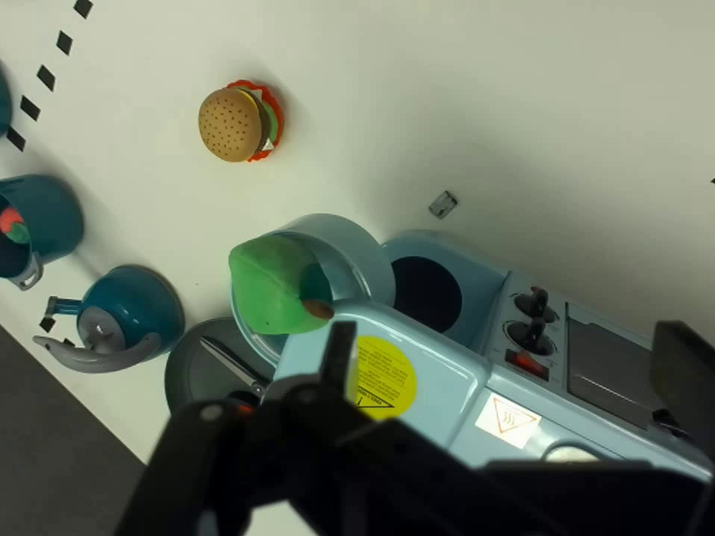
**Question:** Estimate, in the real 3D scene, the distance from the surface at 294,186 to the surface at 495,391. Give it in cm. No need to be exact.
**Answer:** approx. 32 cm

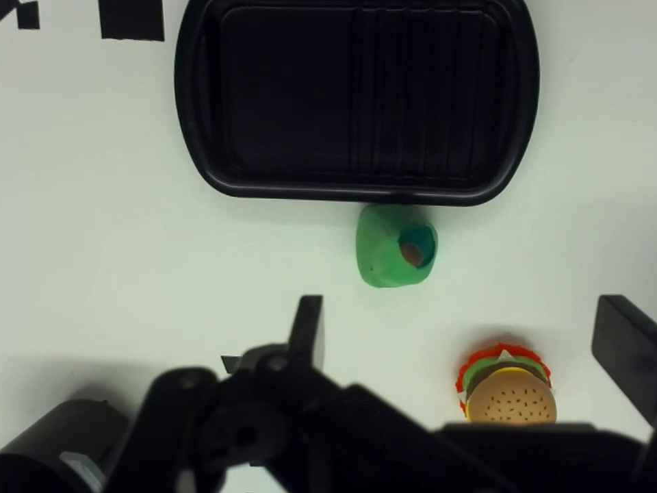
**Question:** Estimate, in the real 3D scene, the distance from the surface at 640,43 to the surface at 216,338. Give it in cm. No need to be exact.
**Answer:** approx. 41 cm

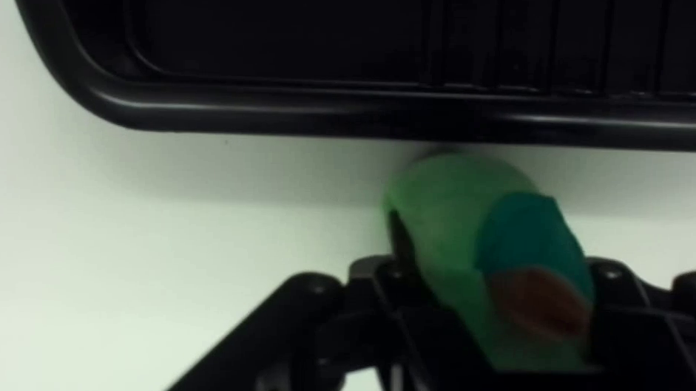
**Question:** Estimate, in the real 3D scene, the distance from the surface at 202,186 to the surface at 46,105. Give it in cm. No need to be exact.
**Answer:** approx. 6 cm

